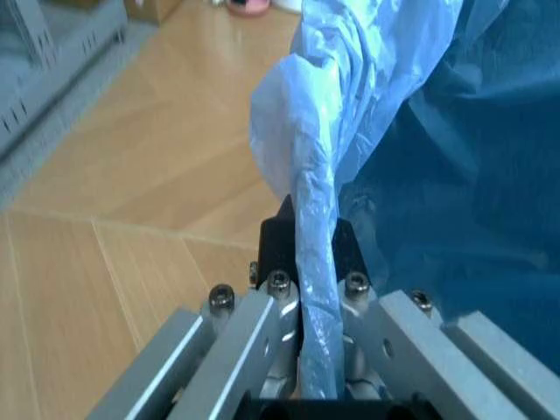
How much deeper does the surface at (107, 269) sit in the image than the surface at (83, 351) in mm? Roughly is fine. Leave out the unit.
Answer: 87
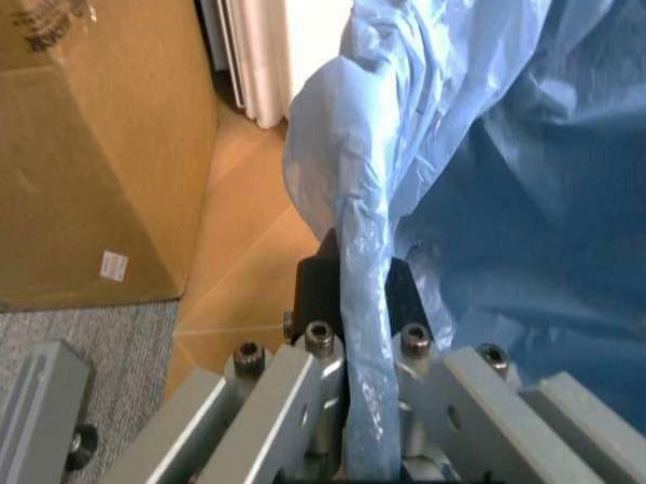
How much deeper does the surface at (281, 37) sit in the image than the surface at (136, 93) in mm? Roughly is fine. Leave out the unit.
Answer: 167
